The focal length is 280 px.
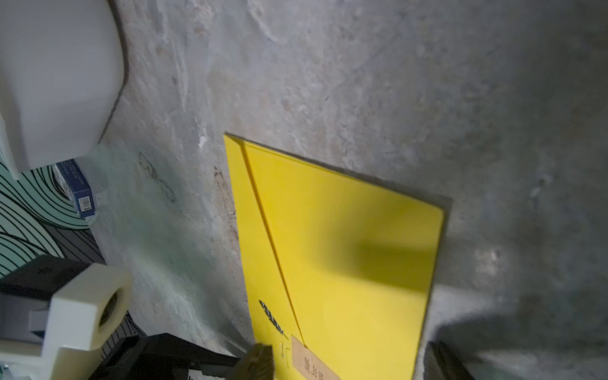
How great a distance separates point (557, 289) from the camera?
0.188ft

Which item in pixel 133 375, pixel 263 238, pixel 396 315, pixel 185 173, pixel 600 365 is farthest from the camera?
pixel 133 375

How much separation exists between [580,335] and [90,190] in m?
0.51

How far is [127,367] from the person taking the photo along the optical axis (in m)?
0.20

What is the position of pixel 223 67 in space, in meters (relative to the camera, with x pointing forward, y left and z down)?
(0.119, 0.031, -0.046)

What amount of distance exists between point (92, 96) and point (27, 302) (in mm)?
107

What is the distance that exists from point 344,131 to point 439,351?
0.07 m

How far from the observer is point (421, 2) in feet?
0.20

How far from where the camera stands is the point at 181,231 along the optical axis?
0.708 feet

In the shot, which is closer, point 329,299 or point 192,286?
point 329,299

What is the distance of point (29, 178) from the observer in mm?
586

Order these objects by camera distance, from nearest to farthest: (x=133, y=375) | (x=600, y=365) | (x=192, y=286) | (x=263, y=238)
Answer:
(x=600, y=365) → (x=263, y=238) → (x=133, y=375) → (x=192, y=286)

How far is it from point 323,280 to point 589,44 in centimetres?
10.5

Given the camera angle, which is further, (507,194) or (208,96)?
(208,96)

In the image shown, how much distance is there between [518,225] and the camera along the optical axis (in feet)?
0.19

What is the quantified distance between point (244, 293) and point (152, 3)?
14.9cm

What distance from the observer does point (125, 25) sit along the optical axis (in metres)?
0.17

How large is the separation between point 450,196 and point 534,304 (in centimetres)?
3.3

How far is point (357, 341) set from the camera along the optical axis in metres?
0.12

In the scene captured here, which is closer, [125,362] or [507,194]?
[507,194]

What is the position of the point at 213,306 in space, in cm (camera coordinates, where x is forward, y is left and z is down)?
(22.2, 6.7, 8.4)

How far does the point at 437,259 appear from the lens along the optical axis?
0.08m

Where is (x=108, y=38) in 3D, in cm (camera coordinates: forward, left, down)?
(17.3, 10.6, -7.7)
